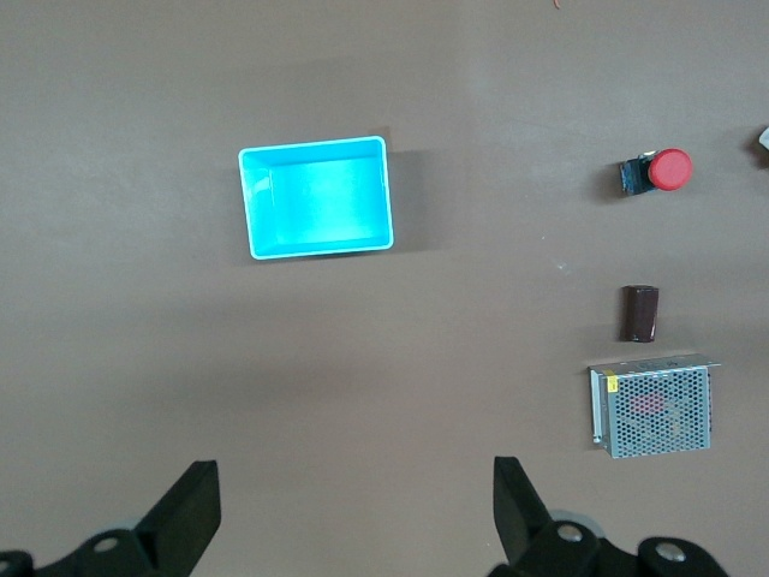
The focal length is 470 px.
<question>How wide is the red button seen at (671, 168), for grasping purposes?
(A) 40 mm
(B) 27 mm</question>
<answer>A</answer>
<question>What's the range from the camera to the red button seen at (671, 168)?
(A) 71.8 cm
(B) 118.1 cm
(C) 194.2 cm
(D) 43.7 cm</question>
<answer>D</answer>
